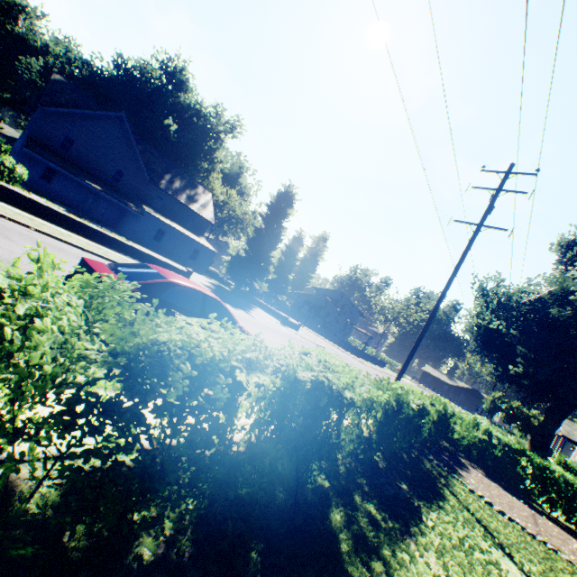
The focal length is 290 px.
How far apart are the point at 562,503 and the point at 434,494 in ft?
30.5

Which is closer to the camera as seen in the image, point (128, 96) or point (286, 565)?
point (286, 565)

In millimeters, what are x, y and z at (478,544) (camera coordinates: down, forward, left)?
(5087, 5742, -3777)

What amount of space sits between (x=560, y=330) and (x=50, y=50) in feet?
281

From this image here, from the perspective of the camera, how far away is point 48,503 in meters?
2.27

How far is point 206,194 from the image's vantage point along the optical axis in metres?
44.3

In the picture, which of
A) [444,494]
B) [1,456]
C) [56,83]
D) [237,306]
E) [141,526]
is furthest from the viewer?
[56,83]

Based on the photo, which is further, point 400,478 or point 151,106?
point 151,106

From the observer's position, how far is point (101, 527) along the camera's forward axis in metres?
2.31

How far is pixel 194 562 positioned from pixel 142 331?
7.31ft

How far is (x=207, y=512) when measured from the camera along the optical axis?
2.99 meters

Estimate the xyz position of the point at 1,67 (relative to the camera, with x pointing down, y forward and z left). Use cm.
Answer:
(-4030, 5253, 5229)

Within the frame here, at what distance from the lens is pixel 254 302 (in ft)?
117

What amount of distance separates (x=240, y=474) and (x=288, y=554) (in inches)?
35.9

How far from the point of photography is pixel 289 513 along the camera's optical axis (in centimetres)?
366

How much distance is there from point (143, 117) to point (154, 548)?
5510 cm

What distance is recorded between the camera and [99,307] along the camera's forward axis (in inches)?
69.4

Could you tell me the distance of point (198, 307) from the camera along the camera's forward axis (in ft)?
21.1

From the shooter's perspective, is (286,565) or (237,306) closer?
(286,565)

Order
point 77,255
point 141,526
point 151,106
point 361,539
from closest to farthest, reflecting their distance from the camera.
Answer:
1. point 141,526
2. point 361,539
3. point 77,255
4. point 151,106

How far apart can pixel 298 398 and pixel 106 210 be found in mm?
37183

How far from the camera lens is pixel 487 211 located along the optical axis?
1204 cm

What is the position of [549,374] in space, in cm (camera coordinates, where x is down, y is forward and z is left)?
(712, 2386, -2159)
